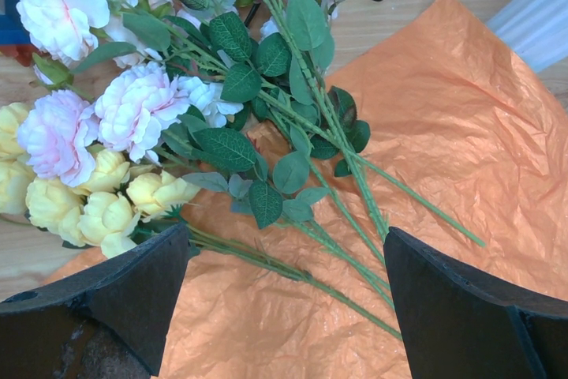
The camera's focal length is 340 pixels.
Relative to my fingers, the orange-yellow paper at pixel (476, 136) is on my right.
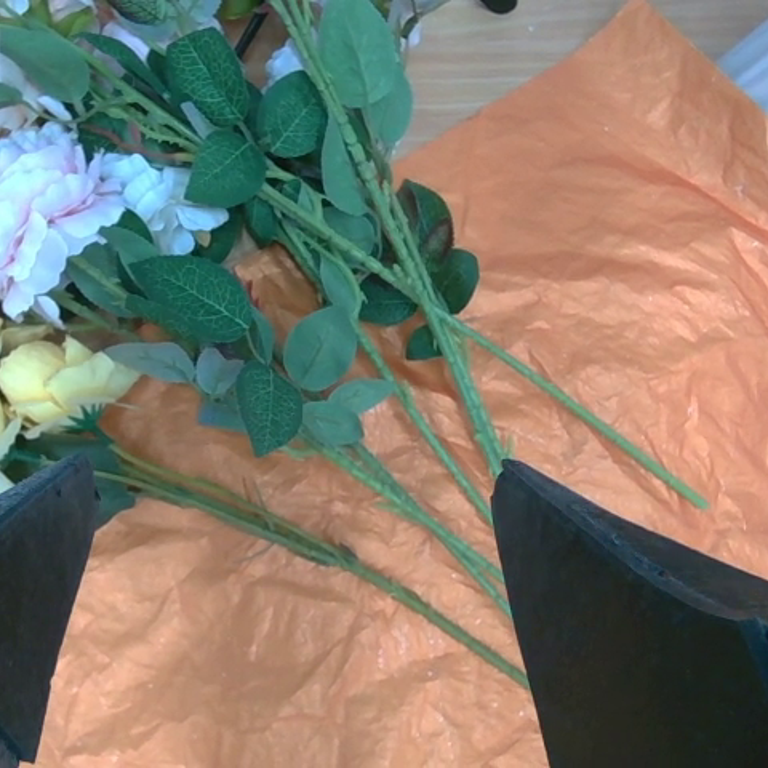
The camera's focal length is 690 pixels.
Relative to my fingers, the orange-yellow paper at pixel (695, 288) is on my right.
